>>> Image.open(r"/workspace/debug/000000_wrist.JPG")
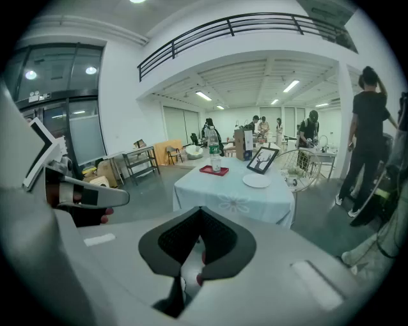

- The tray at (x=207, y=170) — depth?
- About 0.72 m
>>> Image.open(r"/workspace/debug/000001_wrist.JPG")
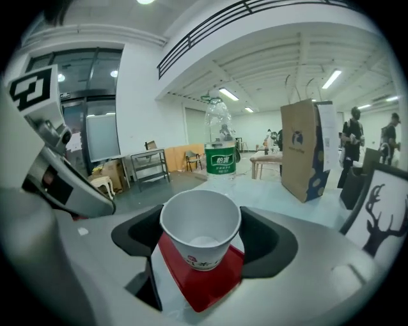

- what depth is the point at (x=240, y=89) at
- About 2.65 m
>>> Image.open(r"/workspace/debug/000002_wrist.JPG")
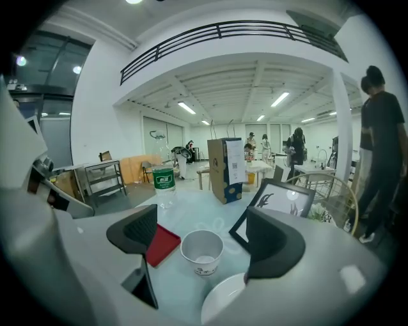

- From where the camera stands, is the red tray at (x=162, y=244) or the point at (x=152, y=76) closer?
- The red tray at (x=162, y=244)
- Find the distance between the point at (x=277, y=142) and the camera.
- About 4.26 m
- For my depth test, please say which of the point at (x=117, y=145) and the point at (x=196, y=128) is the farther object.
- The point at (x=196, y=128)
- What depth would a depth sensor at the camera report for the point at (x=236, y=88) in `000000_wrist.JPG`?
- About 3.11 m
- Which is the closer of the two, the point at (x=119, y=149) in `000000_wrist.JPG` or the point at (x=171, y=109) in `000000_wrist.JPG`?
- The point at (x=119, y=149) in `000000_wrist.JPG`
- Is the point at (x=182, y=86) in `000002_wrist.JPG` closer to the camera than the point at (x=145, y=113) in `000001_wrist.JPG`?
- Yes
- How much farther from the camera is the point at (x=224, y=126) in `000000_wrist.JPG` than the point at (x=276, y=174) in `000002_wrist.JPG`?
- 5.08 m
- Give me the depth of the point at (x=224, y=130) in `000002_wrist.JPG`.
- About 4.92 m
